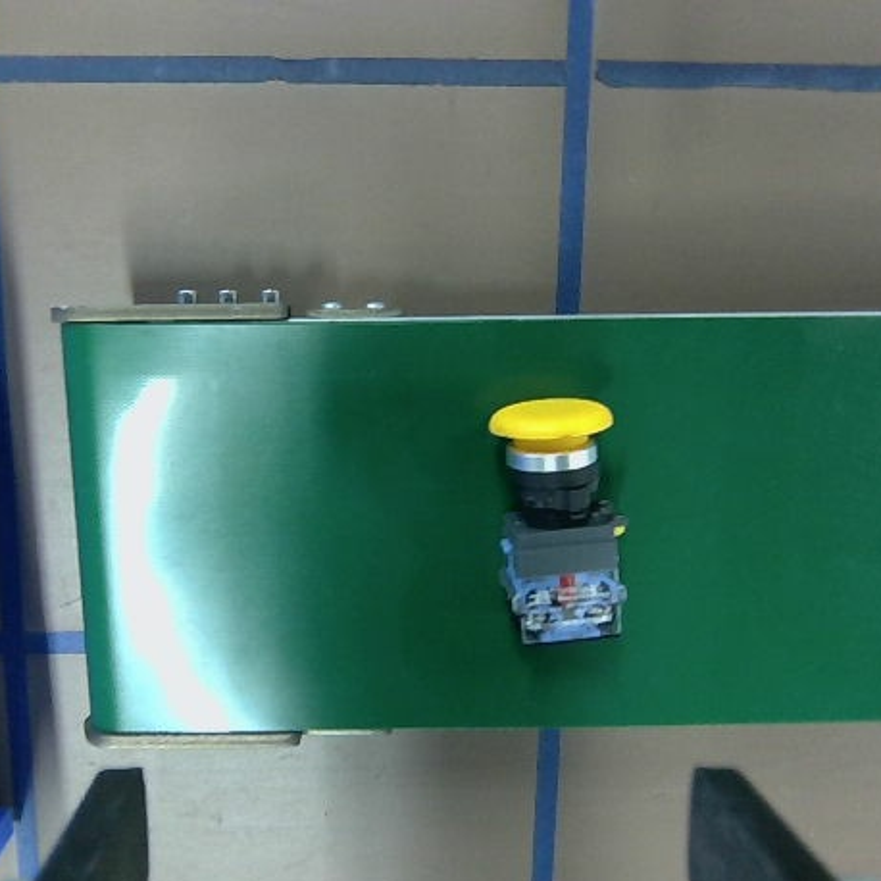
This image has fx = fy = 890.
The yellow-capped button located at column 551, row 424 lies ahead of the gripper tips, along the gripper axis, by 147 millimeters.
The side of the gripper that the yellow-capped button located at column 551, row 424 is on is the right.
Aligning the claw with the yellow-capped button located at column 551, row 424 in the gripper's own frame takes 52 millimeters right and 55 millimeters up.
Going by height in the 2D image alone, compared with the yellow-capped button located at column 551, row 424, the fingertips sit lower.
